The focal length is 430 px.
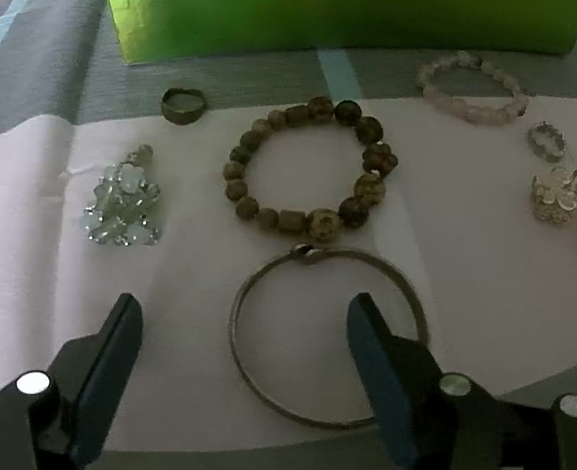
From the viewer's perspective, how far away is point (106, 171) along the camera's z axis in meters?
0.151

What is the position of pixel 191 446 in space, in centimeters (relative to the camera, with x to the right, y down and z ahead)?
(-2.6, 6.1, 10.9)

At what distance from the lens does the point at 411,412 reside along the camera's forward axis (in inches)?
2.99

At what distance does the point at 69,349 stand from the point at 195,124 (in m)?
0.112

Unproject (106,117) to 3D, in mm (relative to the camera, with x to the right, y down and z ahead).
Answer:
(-79, -51, 171)

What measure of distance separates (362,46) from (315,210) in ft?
0.351

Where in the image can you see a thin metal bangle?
(312, 252)

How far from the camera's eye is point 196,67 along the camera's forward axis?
0.189m

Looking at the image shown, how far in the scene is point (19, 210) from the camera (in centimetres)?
14.2

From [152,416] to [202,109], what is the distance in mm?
122

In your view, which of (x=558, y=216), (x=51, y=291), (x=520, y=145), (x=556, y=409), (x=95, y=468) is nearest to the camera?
(x=556, y=409)

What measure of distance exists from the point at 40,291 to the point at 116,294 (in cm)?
2.8

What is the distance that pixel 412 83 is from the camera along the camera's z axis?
0.192m

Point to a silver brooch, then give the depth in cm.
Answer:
(556, 196), 15.0 cm

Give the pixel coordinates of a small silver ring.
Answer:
(547, 140)

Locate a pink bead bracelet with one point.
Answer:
(472, 112)

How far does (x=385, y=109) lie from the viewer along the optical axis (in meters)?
0.182

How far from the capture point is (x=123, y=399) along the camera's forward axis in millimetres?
114

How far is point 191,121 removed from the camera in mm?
170

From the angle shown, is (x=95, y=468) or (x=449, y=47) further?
(x=449, y=47)

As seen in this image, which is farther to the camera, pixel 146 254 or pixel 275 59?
pixel 275 59

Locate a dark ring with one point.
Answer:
(184, 105)

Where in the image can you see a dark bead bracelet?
(236, 168)
